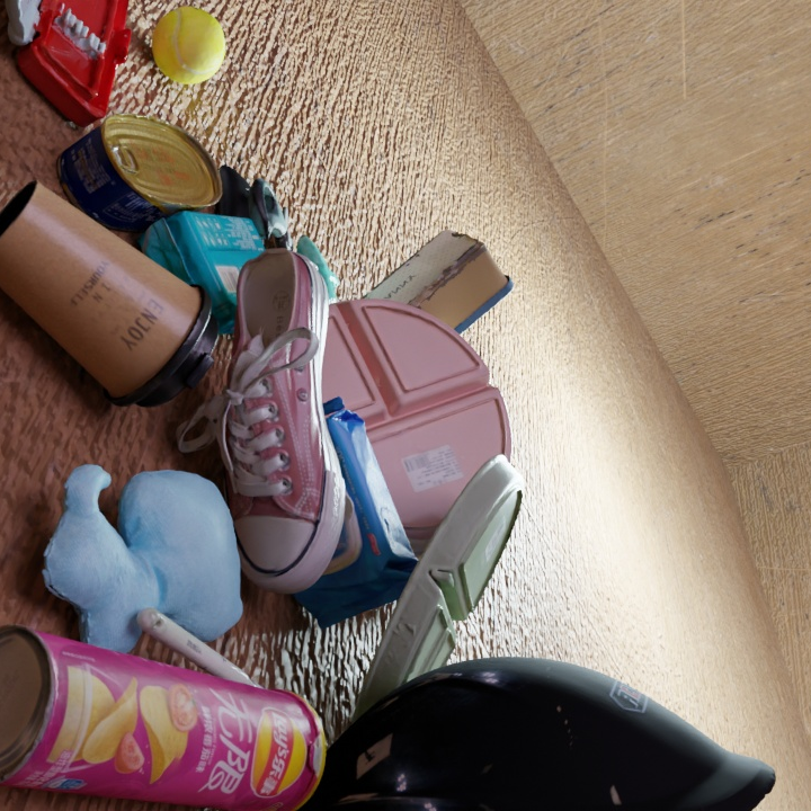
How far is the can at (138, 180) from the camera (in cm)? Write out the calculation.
Endpoints: (58, 173), (219, 173)
Real size ≈ 12.0 cm
Size in the image = 219 - 58 = 161 px
Focal length ≈ 1030 px
Depth = focal length · real size / size in the image = 1030 · 12.0 / 161 = 76.8 cm
